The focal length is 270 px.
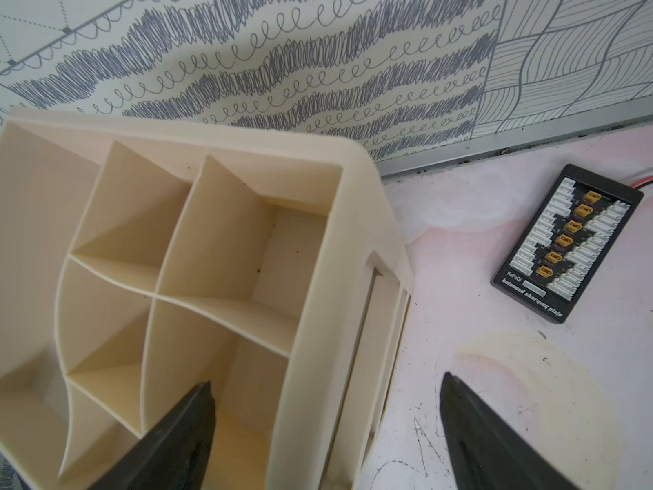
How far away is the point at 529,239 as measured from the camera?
11.23 inches

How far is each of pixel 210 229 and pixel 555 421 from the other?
1.133ft

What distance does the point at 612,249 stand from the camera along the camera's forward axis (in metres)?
0.275

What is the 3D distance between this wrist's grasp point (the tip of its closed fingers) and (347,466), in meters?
0.096

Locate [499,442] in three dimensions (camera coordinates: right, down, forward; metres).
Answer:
(0.041, 0.044, 0.066)

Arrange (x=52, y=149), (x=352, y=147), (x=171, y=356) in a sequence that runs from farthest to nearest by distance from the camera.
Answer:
1. (x=52, y=149)
2. (x=171, y=356)
3. (x=352, y=147)

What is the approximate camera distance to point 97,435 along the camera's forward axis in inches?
5.21

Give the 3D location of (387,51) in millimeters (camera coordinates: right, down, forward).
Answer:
(52, -154, 231)

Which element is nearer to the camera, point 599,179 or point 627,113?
point 599,179

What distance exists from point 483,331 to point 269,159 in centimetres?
30.4

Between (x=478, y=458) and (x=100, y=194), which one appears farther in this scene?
(x=100, y=194)

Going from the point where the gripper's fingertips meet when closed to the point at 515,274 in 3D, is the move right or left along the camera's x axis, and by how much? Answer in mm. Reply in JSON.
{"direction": "right", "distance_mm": 193}

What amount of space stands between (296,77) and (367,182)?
0.221m

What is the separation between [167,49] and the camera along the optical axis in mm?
217

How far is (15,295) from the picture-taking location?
0.161 meters

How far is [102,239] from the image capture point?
11.7 centimetres

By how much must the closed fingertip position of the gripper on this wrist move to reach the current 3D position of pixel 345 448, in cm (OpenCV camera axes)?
(1.1, 6.2, 6.6)

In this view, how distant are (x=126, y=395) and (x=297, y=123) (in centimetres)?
27.3

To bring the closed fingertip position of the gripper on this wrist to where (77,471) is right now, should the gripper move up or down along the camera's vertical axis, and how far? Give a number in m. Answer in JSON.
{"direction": "down", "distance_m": 0.049}

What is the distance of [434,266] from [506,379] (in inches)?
4.94

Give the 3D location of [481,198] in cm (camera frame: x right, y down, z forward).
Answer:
(18.3, -5.2, 32.4)

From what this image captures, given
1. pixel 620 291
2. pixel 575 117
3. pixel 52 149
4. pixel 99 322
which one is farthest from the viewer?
pixel 575 117

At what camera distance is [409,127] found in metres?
0.327

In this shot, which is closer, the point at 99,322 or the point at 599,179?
the point at 99,322

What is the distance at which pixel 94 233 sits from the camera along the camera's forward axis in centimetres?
11.4

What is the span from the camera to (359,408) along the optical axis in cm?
16.5

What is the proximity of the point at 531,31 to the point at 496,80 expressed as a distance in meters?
0.046
